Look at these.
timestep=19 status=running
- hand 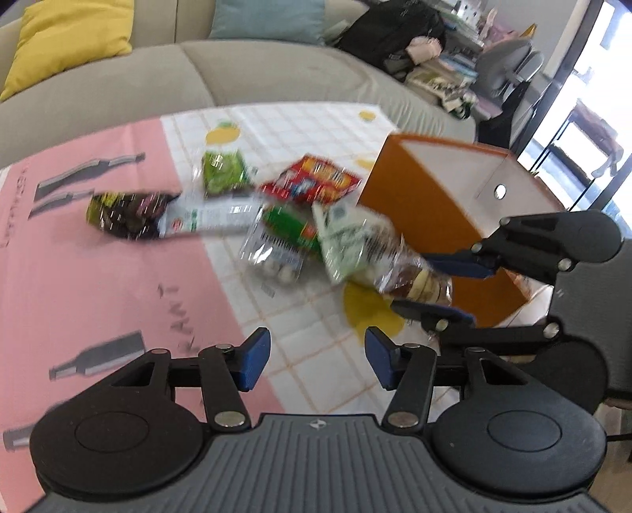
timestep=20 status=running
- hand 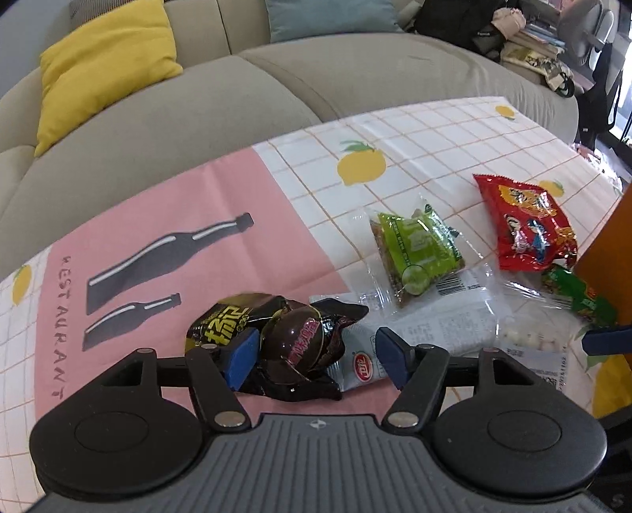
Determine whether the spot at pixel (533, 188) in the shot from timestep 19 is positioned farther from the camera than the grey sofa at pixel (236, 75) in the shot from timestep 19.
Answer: No.
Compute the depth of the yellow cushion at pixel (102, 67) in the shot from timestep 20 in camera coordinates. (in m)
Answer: 0.453 meters.
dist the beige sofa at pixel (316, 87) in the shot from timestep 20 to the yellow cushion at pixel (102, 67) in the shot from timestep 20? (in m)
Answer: 0.555 meters.
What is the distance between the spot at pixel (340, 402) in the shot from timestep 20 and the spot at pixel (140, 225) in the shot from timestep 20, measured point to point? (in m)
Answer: 0.244 meters.
